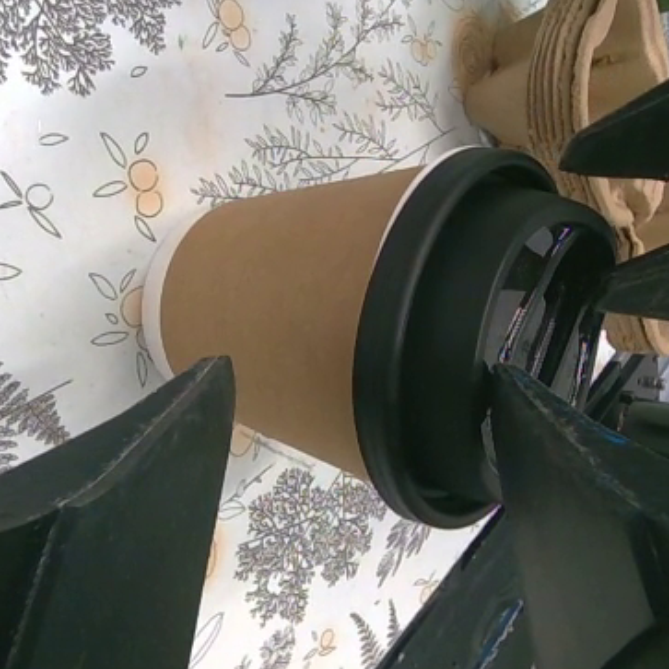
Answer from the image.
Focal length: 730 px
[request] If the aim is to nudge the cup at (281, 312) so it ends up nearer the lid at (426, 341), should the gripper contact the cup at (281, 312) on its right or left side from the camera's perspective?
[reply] left
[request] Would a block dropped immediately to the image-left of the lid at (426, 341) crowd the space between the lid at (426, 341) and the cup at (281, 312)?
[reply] yes
